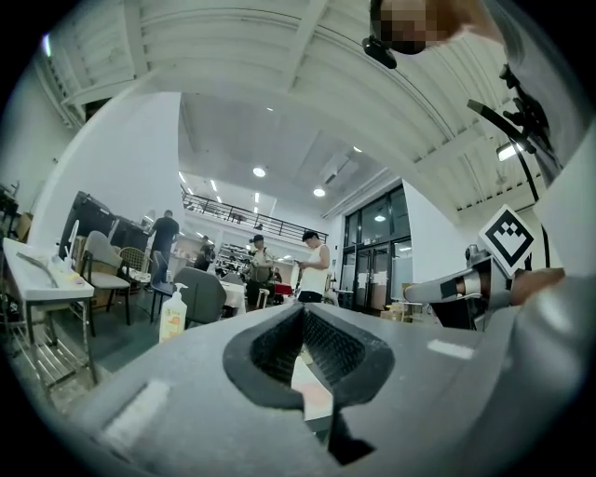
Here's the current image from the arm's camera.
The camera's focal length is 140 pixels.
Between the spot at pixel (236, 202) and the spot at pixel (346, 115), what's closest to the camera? The spot at pixel (346, 115).
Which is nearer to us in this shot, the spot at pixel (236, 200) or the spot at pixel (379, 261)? The spot at pixel (379, 261).
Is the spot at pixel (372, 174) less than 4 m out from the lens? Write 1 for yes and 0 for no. 0
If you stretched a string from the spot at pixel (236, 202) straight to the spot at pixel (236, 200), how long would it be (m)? 0.21 m.
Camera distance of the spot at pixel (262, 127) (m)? 4.38 m.
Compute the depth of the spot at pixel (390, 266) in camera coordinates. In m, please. 3.89 m.
